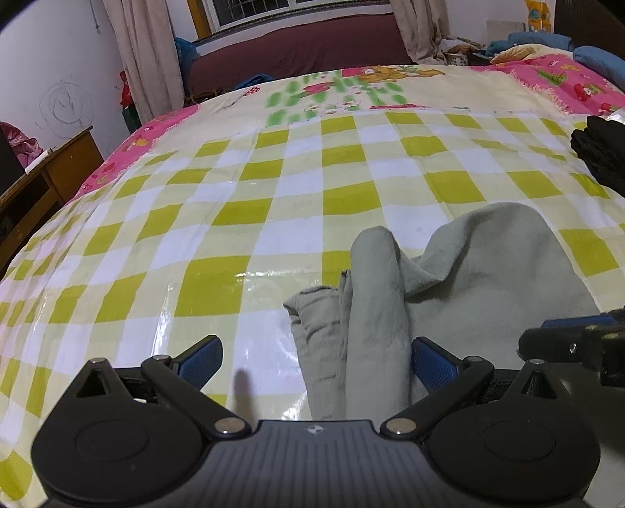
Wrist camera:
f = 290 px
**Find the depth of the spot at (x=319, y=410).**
roughly 12.4 cm

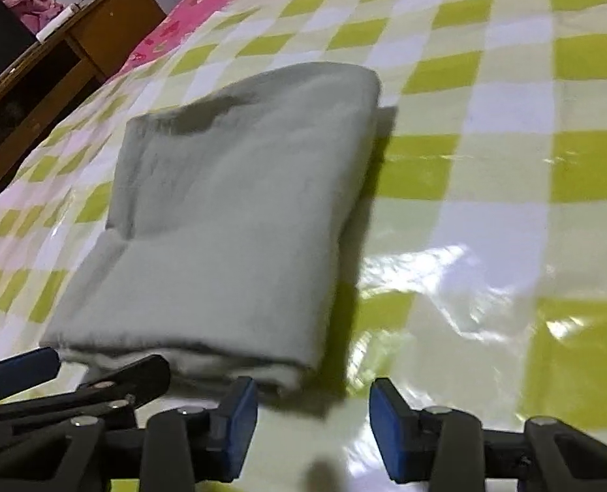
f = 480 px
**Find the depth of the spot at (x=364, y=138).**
roughly 26.9 cm

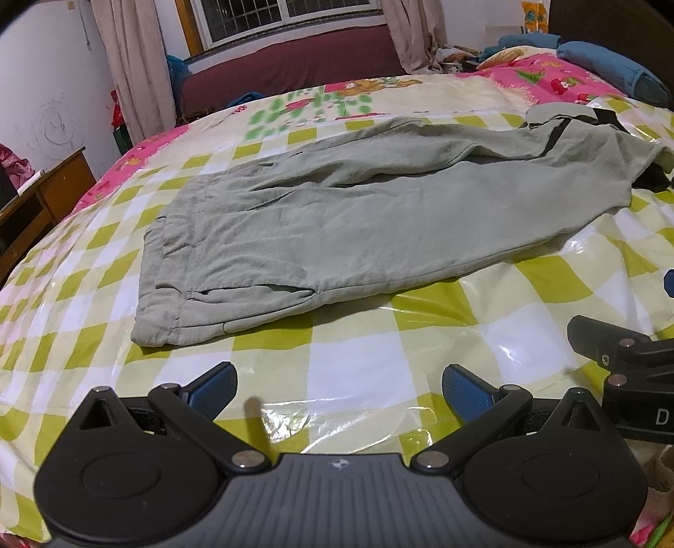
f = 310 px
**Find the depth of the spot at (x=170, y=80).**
roughly 164.8 cm

